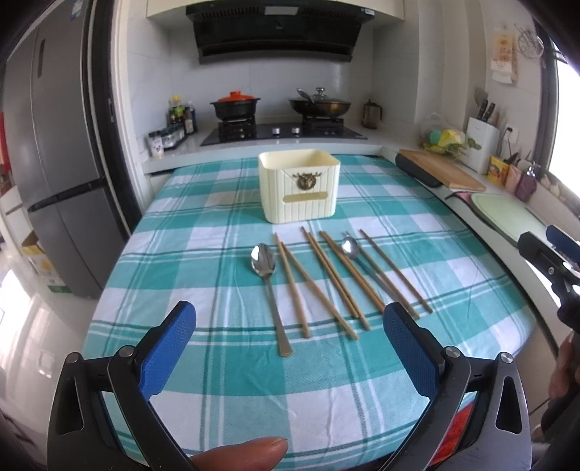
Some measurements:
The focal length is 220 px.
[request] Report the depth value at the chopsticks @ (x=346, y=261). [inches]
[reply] 15.3in
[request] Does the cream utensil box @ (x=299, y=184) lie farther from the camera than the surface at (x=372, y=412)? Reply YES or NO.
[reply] YES
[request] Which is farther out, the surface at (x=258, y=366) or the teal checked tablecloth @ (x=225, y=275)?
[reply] the teal checked tablecloth @ (x=225, y=275)
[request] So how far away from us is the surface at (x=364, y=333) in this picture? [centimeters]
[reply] 27.5cm
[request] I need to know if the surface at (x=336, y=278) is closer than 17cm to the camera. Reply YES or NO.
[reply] NO
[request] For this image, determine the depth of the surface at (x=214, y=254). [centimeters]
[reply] 40.6cm
